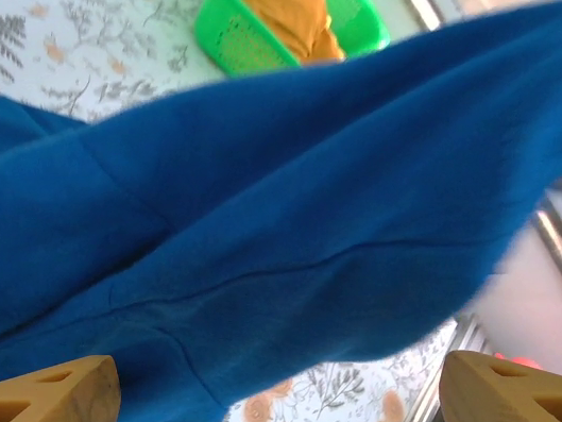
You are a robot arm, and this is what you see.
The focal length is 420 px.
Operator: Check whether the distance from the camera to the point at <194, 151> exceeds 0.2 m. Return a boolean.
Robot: False
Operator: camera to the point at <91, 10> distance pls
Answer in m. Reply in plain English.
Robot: The distance from the camera to the point at <91, 10> is 0.414 m.
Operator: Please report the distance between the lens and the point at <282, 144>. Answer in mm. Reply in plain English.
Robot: From the lens, the point at <282, 144> is about 90 mm away.
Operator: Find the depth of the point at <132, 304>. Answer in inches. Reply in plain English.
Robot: In camera coordinates, the point at <132, 304> has a depth of 4.0 in.
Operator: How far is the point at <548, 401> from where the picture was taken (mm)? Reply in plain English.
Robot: The distance from the camera to the point at <548, 401> is 71 mm.
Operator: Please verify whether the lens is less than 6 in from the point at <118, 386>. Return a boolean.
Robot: True
